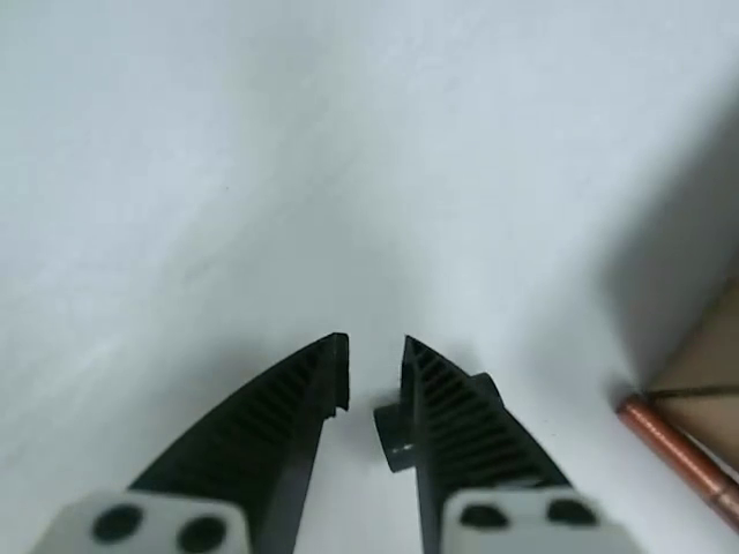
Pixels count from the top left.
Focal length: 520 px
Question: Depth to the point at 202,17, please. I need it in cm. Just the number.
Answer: 20

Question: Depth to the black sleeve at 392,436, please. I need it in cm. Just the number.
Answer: 14

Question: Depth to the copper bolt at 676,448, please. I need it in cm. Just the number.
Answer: 14

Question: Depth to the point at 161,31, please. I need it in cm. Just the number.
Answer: 20

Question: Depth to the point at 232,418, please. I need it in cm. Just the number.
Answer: 10

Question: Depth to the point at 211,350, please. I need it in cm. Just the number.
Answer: 16

